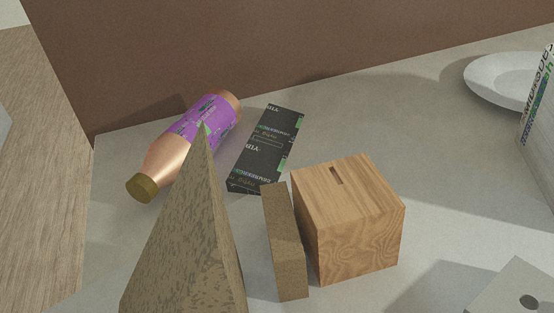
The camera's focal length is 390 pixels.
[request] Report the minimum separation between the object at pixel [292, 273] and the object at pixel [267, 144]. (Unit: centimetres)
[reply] 3.6 centimeters.
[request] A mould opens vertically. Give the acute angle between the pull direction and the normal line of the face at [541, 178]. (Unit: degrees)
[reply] 90°.
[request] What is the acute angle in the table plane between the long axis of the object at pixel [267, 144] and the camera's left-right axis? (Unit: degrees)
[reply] 74°.
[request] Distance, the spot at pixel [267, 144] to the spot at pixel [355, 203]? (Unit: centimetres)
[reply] 19.3 centimeters.
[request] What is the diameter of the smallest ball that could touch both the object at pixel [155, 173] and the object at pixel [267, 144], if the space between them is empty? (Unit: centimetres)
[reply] 2.5 centimeters.
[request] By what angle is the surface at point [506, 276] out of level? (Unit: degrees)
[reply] 0°.
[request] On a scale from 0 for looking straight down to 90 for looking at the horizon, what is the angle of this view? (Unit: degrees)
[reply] 52°.
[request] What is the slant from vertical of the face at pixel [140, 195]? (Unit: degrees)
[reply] 0°.
